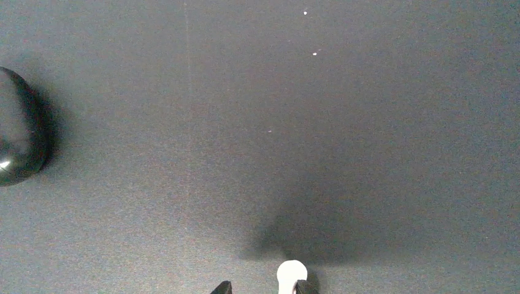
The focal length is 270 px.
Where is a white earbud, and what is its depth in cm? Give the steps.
Position in the image: (291, 272)
Endpoints: (277, 277), (306, 277)
Size in pixels = 306 - 277 = 29 px
Real size ≈ 1.4 cm
Depth = focal length × real size / size in pixels = 270 × 1.4 / 29 = 13.0 cm
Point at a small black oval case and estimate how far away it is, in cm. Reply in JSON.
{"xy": [22, 134], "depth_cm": 13.0}
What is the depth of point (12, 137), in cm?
12.9
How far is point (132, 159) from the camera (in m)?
0.142
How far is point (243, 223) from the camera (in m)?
0.131
